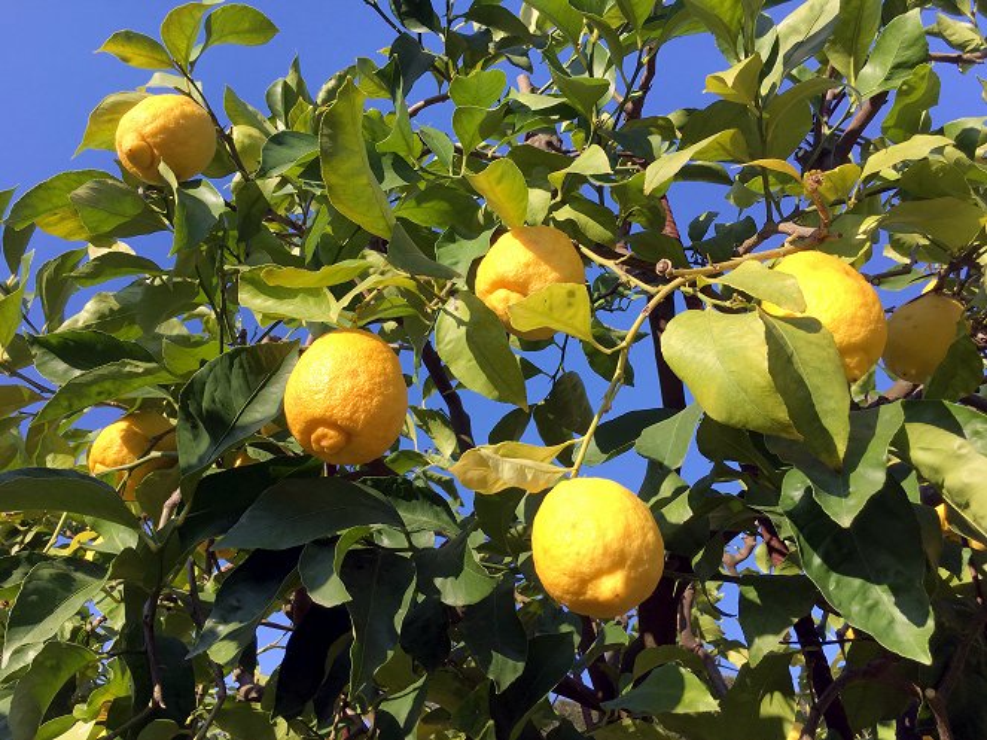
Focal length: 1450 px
spatial distance the green leaf seen at 867,565 to the fruit stem seen at 621,370 (inches)	6.2
depth at the green leaf seen at 867,565 (inches)	28.4
farther object (the fruit stem seen at 621,370 | the spot at pixel 142,152)	spot at pixel 142,152
depth at the lemon seen at 596,547 (inches)	27.9
depth reading for the spot at pixel 43,617 (inches)	32.4
distance camera to the spot at pixel 110,192 (inches)	38.3
camera range to the spot at pixel 273,375 (inches)	32.8
